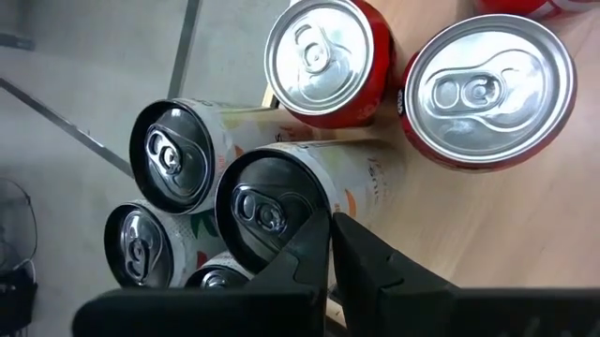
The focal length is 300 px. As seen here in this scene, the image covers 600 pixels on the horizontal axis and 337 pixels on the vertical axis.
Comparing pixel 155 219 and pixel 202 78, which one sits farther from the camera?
pixel 202 78

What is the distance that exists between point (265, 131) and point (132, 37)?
5.972ft

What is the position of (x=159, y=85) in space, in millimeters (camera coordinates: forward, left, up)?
(1554, 735, 441)

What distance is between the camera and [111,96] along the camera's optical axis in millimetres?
1740

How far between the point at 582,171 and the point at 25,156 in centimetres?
304.5

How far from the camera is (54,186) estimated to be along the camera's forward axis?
2126 mm

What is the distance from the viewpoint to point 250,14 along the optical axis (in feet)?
4.16

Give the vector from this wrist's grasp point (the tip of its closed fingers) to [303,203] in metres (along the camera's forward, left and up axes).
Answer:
(0.006, 0.010, 0.007)

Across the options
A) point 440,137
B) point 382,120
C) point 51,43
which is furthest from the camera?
point 51,43

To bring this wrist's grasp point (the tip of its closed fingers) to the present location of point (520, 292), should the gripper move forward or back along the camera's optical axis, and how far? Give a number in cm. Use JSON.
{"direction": "back", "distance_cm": 7.4}

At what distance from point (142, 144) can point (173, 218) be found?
40 mm

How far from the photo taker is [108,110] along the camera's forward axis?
1.76 metres

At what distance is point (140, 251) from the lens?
158 mm

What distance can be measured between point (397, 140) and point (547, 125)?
0.14 metres

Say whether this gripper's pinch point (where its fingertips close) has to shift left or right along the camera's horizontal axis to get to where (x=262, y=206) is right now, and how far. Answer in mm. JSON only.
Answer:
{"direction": "left", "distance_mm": 26}

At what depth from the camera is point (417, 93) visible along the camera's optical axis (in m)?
0.12

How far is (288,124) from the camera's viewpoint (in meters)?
0.19

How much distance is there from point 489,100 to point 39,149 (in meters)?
2.82

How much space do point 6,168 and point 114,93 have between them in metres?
1.52

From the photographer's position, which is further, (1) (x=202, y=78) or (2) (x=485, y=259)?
(1) (x=202, y=78)

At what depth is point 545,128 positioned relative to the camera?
4.09 inches

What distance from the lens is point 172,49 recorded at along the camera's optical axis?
4.871 feet

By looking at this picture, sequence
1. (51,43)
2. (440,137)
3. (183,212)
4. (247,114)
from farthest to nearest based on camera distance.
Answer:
1. (51,43)
2. (247,114)
3. (183,212)
4. (440,137)

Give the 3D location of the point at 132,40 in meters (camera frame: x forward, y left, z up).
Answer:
(1.602, 0.905, 0.696)

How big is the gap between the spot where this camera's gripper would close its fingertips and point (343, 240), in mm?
26

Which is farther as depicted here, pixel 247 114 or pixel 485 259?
pixel 485 259

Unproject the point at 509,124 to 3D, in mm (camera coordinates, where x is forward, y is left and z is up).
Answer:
(108, -74, 17)
